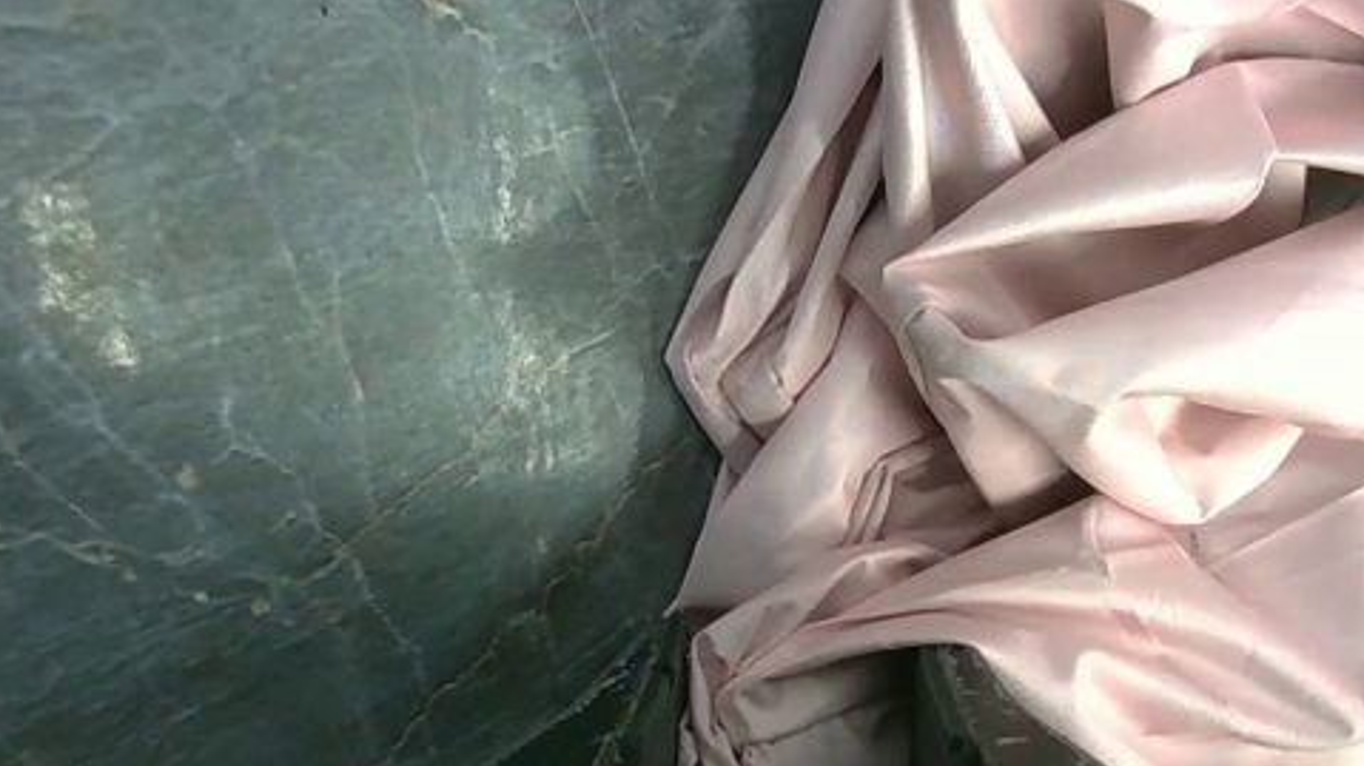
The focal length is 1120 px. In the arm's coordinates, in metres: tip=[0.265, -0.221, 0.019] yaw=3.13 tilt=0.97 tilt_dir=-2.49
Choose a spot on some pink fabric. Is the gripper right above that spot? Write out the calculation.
Pink fabric: pixel (1268, 488)
Going straight down, the gripper lands at: (799, 646)
Error right in the image ≈ 0.062 m
Error up in the image ≈ 0.015 m
Image right, in the arm's axes = (cos(yaw), sin(yaw)) = (cos(3.13), sin(3.13)) = (-1.000, 0.012)
Image up, in the arm's axes = (-sin(yaw), cos(yaw)) = (-0.012, -1.000)
Move = error right * image right + error up * image up = 0.062 * (-1.000, 0.012) + 0.015 * (-0.012, -1.000) = (-0.062, -0.014) m
Target = tip + move = (0.265, -0.221) + (-0.062, -0.014) = (0.203, -0.235) m
Distance to move = sqrt((-0.062)^2 + (-0.014)^2) = 0.064 m
Lined up (within 0.02 m)? 0.064 >= 0.02, so no
